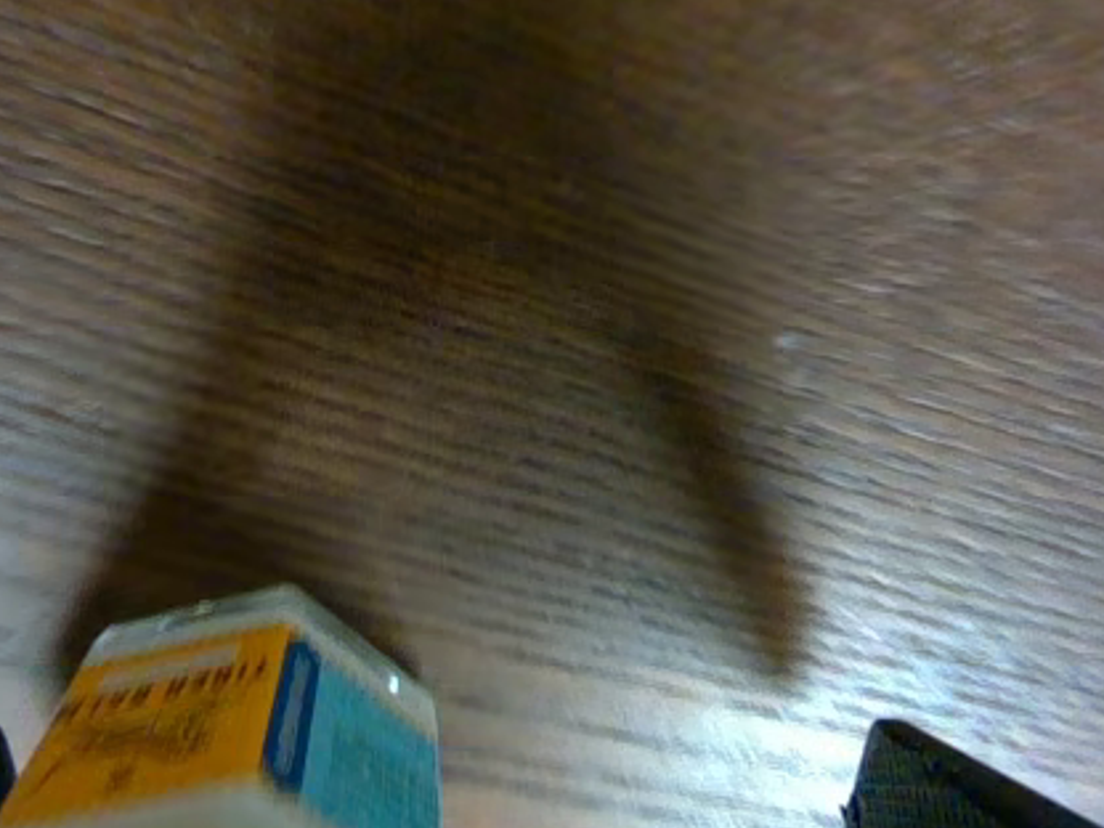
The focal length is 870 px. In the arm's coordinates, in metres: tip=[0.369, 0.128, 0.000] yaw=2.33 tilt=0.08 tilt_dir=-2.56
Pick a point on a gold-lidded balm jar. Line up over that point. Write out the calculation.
Gold-lidded balm jar: pixel (221, 797)
Where the gripper would land: (437, 771)
Error right in the image ≈ -0.017 m
Error up in the image ≈ 0.017 m, after correcting for the viewing angle (in raw pixels, the point is below the landing spot)
Image right, in the arm's axes = (cos(yaw), sin(yaw)) = (cos(2.33), sin(2.33)) = (-0.688, 0.725)
Image up, in the arm's axes = (-sin(yaw), cos(yaw)) = (-0.725, -0.688)
Move = error right · image right + error up · image up = -0.017 · (-0.688, 0.725) + 0.017 · (-0.725, -0.688) = (-0.001, -0.024) m
Goal = tip + move = (0.369, 0.128) + (-0.001, -0.024) = (0.368, 0.104) m
Distance to move = √((-0.001)² + (-0.024)²) = 0.024 m
Lined up before the move (within 0.02 m)? 0.024 ≥ 0.02, so no
